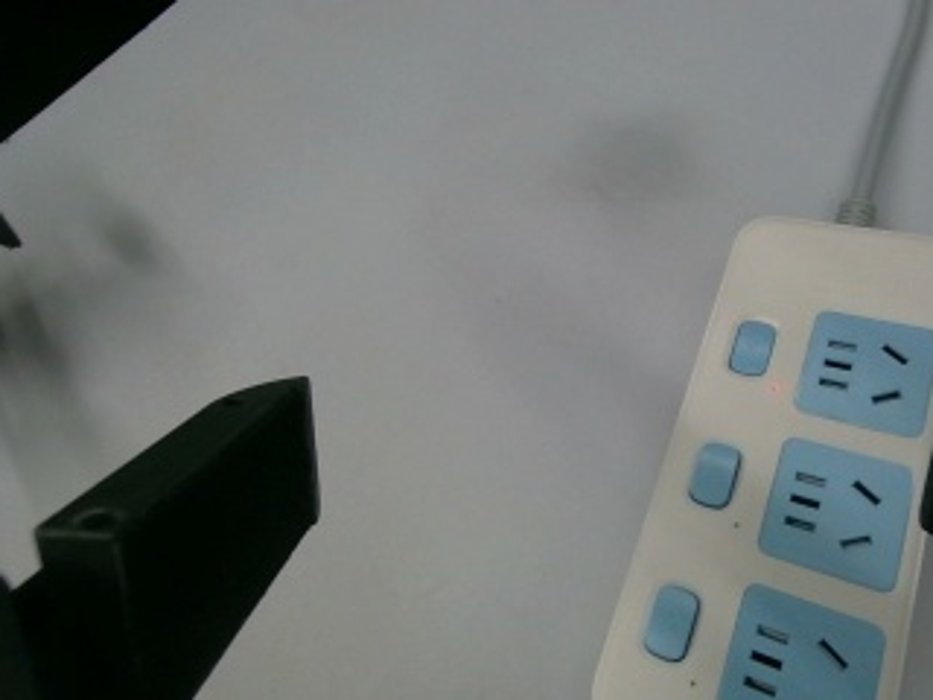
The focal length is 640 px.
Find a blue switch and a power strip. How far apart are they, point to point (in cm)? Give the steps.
Blue switch: pixel (674, 605), depth ≈ 16.7 cm
Power strip: pixel (765, 605), depth ≈ 16.1 cm
Difference in the image plane ≈ 2.2 cm
Depth difference = 16.7 − 16.1 = 0.6 cm
Total distance = √(difference in the image plane² + depth difference²) = √(2.2² + 0.6²) = 2.3 cm
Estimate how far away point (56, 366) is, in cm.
33.4
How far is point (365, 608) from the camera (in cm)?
22.5
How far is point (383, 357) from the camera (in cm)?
27.0
